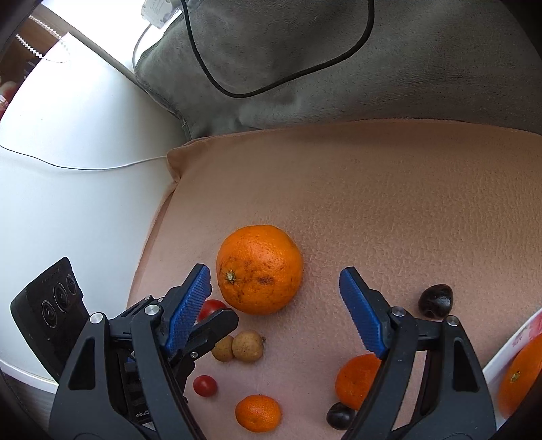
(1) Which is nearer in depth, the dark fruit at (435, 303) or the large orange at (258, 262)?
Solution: Looks like the dark fruit.
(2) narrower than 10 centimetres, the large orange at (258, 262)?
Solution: Yes
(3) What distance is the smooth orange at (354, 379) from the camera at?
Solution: Roughly 8.9 centimetres from the viewpoint.
